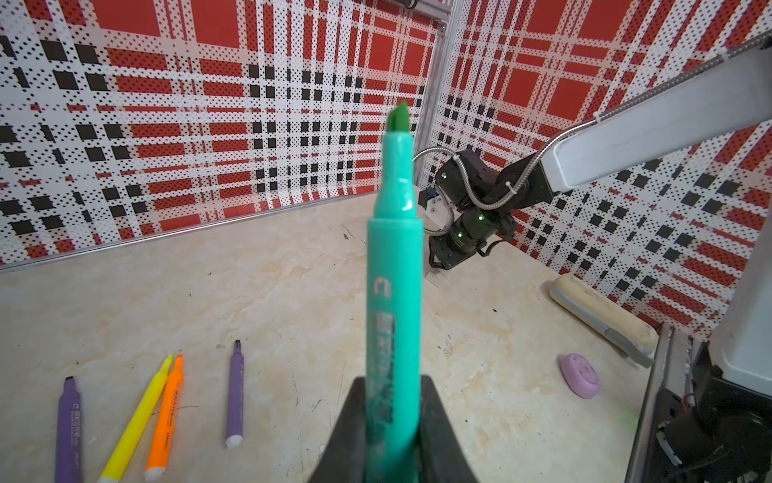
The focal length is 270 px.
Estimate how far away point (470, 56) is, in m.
0.736
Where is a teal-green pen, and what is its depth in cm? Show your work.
Position in the image: (395, 227)
Edge pixels: (367, 292), (421, 293)
Apparent span = √((421 - 367)² + (293 - 292)²) = 54 px
Real span ≈ 1.3 cm
Distance from the camera = focal length · real span / apparent span = 270 · 1.3 / 54 = 6.5 cm
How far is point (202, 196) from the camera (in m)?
0.573
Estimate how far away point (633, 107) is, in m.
0.279
